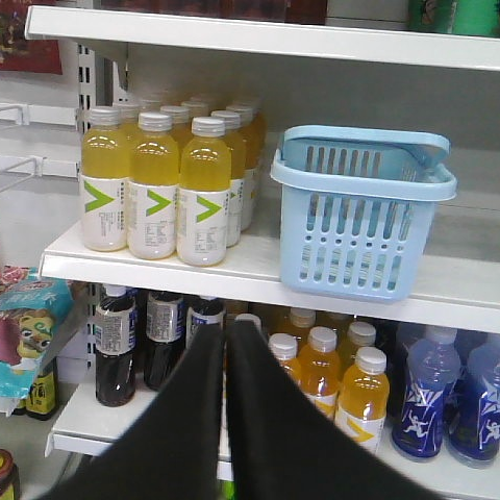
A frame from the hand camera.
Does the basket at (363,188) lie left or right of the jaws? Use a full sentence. In this image, the basket at (363,188) sits on the gripper's right.
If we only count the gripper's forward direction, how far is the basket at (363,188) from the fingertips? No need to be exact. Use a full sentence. The fingertips would come level with the basket at (363,188) after a forward move of 16 inches.
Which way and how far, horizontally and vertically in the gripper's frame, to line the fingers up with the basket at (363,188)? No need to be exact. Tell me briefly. Go 6 inches right and 3 inches down.
